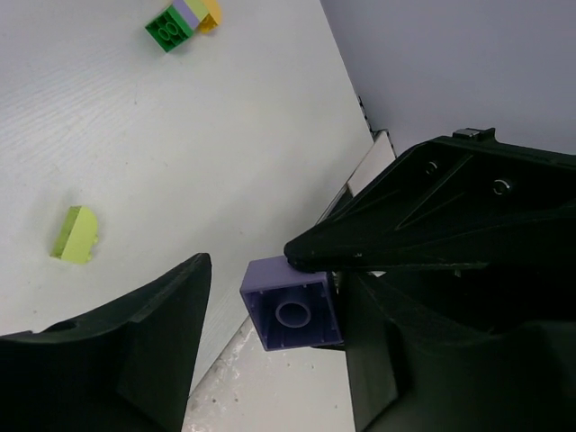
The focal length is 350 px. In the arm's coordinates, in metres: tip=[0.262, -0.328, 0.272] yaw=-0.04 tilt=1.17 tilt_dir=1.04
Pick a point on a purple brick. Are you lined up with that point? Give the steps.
Purple brick: pixel (289, 301)
Spot straight below the gripper: (271, 261)
Gap right in the image ≈ -0.013 m (measured in the arm's xy plane; from this camera angle, the point appears right of the landing spot)
Gap up in the image ≈ -0.013 m
Image right, in the arm's axes = (cos(yaw), sin(yaw)) = (cos(-0.04), sin(-0.04)) = (0.999, -0.040)
Image up, in the arm's axes = (-sin(yaw), cos(yaw)) = (0.040, 0.999)
Move = gap right × image right + gap up × image up = -0.013 × (0.999, -0.040) + (-0.013) × (0.040, 0.999) = (-0.014, -0.012) m
Target = tip + move = (0.262, -0.328) + (-0.014, -0.012) = (0.248, -0.340) m
Distance to move = √((-0.014)² + (-0.012)²) = 0.018 m
Lined up (within 0.02 m)? 0.018 < 0.02, so yes
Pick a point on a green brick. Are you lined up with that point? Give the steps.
Green brick: pixel (168, 29)
Spot straight below the gripper: (271, 261)
Gap right in the image ≈ 0.064 m (measured in the arm's xy plane; from this camera angle, the point appears left of the landing spot)
Gap up in the image ≈ 0.221 m
Image right, in the arm's axes = (cos(yaw), sin(yaw)) = (cos(-0.04), sin(-0.04)) = (0.999, -0.040)
Image up, in the arm's axes = (-sin(yaw), cos(yaw)) = (0.040, 0.999)
Move = gap right × image right + gap up × image up = 0.064 × (0.999, -0.040) + 0.221 × (0.040, 0.999) = (0.073, 0.218) m
Target = tip + move = (0.262, -0.328) + (0.073, 0.218) = (0.335, -0.110) m
Distance to move = √(0.073² + 0.218²) = 0.230 m
Lined up (within 0.02 m)? 0.230 ≥ 0.02, so no
